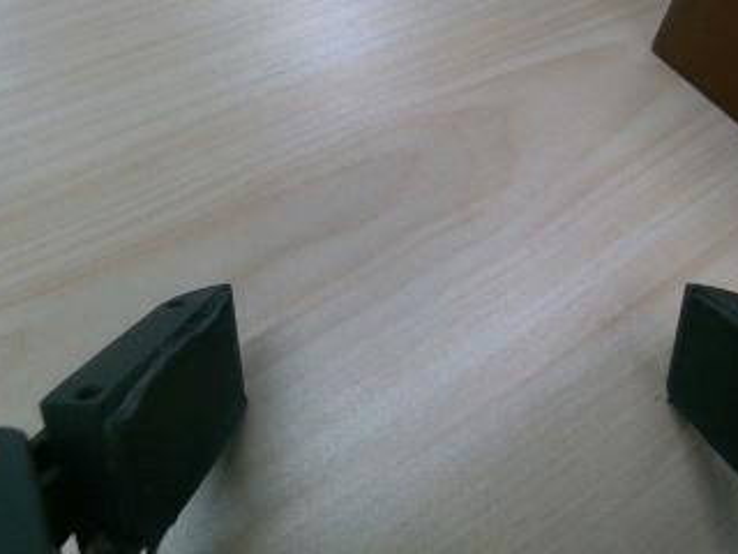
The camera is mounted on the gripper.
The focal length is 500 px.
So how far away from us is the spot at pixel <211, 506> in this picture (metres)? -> 0.099m
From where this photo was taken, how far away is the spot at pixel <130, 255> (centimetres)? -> 12.6cm
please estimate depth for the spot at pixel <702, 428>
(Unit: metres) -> 0.081m
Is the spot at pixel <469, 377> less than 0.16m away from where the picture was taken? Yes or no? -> Yes
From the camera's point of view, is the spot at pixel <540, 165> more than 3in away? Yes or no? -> Yes
